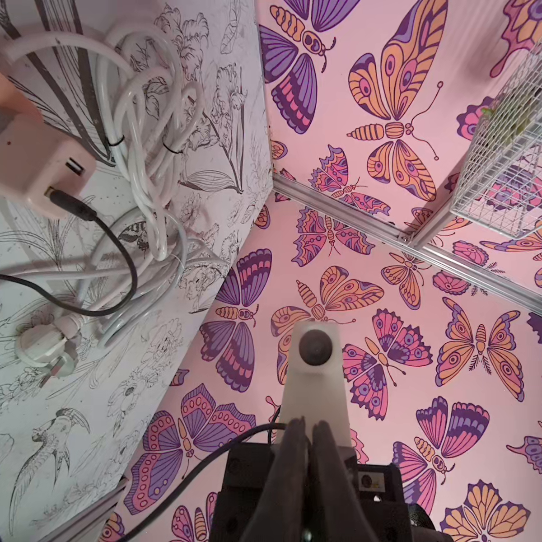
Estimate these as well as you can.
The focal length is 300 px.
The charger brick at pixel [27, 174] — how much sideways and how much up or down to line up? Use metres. Left by 0.143 metres, up by 0.058 metres
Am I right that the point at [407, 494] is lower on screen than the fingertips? Yes
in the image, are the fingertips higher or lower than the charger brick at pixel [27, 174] Lower
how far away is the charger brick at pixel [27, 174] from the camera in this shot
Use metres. 0.153 metres
